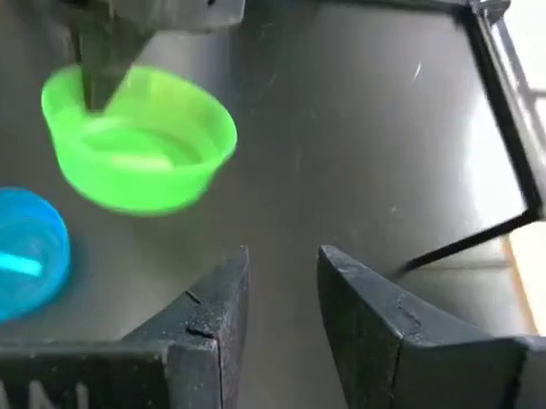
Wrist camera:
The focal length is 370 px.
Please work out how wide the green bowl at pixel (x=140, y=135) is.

Around 10.6 centimeters, I'd say.

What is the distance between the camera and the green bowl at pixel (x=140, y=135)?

27.6 centimeters, roughly.

